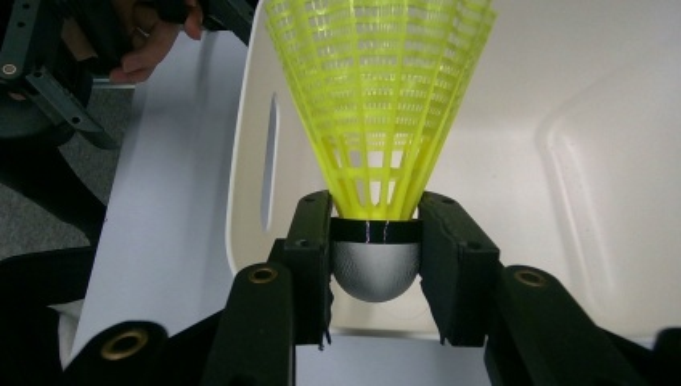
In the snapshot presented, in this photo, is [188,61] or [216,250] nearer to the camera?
[216,250]

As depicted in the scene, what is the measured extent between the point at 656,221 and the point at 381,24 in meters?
0.26

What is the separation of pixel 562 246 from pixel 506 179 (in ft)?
0.22

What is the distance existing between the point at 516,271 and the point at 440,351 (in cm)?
20.4

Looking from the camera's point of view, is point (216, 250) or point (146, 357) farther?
point (216, 250)

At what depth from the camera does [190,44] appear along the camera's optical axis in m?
0.35

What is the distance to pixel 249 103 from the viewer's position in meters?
0.16

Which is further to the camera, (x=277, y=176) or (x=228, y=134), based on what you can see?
(x=228, y=134)

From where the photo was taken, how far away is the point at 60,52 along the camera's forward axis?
0.20m

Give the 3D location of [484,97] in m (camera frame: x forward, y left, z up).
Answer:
(0.281, -0.118, 0.078)

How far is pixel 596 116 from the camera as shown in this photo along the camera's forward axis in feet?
0.89

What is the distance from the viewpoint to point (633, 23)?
22.2 cm

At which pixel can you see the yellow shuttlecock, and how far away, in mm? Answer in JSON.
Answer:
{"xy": [384, 121], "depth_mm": 80}

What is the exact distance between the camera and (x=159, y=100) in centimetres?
33.0

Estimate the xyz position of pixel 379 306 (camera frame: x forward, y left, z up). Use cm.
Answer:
(25.3, -3.0, -8.2)

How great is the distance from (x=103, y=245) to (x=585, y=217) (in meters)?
0.39

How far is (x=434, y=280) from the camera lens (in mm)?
86

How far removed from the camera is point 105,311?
259 millimetres
